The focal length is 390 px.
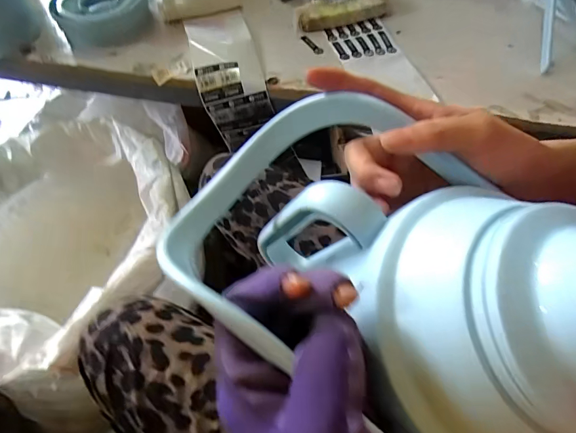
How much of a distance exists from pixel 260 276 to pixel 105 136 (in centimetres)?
54.8

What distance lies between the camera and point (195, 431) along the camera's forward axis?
13.98 inches

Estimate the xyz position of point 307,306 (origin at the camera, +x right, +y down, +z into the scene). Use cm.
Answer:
(0.9, 4.3, 18.9)

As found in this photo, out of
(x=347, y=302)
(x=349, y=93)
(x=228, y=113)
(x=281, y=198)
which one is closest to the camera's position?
(x=347, y=302)

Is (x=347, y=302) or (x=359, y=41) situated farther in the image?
(x=359, y=41)

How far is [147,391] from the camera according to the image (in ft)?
1.182

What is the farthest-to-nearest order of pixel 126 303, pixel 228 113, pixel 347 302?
pixel 228 113
pixel 126 303
pixel 347 302

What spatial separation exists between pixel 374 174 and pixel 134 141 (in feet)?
1.598

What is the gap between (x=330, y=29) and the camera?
61.5 cm

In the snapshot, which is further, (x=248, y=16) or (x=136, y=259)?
(x=248, y=16)

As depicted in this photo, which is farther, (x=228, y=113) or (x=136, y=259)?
(x=228, y=113)

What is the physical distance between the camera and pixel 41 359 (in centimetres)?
44.1

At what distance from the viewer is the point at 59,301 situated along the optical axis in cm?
63.6

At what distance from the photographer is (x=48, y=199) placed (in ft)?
2.196

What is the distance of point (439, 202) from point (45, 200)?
677 millimetres

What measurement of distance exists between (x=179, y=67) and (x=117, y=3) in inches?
7.22

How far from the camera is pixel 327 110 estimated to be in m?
0.272

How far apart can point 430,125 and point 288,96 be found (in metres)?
0.358

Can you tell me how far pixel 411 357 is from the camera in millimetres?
186

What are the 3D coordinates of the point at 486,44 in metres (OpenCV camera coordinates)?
(0.300, -0.261, 0.599)

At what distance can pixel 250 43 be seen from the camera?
60.1cm

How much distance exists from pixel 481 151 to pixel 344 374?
6.39 inches

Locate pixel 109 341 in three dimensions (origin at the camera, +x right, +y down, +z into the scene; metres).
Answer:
(-0.172, 0.120, 0.376)
